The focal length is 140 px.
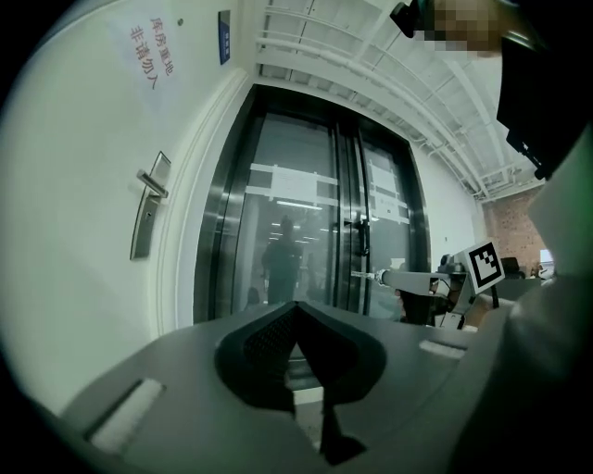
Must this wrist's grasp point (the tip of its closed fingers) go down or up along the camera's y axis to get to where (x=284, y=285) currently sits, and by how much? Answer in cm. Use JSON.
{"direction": "down", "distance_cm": 24.2}

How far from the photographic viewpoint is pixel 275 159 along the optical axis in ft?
2.92

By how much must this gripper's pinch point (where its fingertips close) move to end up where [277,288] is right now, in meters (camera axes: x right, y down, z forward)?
(-0.110, 0.256, 0.687)

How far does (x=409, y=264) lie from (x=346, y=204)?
0.82 meters

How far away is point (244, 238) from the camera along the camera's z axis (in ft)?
2.59

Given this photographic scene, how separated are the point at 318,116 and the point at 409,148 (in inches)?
42.23

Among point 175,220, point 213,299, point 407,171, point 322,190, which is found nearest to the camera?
point 175,220

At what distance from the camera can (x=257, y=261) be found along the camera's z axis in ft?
2.60

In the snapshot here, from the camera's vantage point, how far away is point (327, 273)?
87.7 centimetres

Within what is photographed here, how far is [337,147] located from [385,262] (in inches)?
39.19

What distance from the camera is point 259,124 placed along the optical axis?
0.90 meters

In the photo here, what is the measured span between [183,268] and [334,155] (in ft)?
4.03

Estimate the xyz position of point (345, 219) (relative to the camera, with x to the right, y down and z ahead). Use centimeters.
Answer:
(34.4, -11.4, 91.6)

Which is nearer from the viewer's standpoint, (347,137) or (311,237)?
(311,237)

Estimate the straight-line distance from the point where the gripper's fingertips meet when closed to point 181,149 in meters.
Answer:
0.61

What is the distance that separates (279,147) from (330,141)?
0.46m

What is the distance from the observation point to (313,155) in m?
0.96

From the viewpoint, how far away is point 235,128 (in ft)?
2.37

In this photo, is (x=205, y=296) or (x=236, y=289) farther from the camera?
(x=236, y=289)

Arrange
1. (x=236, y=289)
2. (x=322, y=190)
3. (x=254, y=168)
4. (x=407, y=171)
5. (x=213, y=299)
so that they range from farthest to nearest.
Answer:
1. (x=407, y=171)
2. (x=322, y=190)
3. (x=254, y=168)
4. (x=236, y=289)
5. (x=213, y=299)

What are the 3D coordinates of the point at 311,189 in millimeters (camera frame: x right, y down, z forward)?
(117, -324, 921)

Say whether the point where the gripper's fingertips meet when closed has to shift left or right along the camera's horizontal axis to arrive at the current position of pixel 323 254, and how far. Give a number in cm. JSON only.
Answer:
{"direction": "right", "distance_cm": 18.1}

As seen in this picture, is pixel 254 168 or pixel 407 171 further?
pixel 407 171

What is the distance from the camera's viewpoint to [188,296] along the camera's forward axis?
518 mm

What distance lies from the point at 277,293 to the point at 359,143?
134.7 cm

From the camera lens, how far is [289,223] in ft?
2.82

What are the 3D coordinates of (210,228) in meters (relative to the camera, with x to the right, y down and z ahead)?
(-0.422, -0.042, 0.641)
